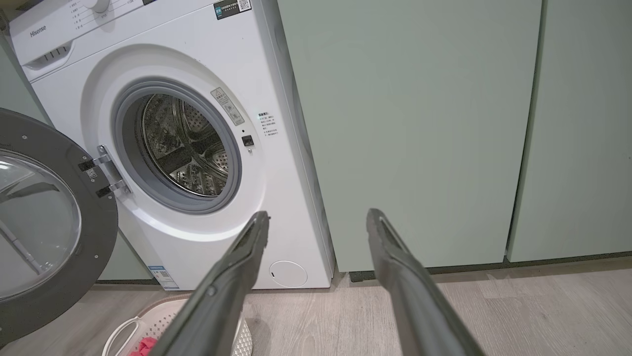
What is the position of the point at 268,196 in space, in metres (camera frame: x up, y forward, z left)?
(-0.040, 0.566, 0.114)

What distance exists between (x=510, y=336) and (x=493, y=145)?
1.366 feet

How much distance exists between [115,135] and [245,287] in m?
0.695

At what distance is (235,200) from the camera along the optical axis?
0.612 metres

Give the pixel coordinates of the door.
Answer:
[45,227]

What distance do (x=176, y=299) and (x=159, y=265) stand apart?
212 mm

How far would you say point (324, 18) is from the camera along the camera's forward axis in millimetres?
395

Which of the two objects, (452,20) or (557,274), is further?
(557,274)

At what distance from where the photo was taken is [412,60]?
0.408 m

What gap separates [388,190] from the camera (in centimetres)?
52.5

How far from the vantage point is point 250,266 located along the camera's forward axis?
0.078 meters

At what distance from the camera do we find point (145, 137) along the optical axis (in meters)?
0.658

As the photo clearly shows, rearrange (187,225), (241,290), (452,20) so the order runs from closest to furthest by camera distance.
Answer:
(241,290) < (452,20) < (187,225)

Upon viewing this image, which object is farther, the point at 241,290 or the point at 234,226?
the point at 234,226

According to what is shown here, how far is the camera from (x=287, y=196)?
55.8 centimetres

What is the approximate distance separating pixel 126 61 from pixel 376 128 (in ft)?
1.743

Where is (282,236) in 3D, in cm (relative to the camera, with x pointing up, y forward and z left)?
(-14.8, 62.0, 8.8)

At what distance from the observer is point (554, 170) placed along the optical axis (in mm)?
464
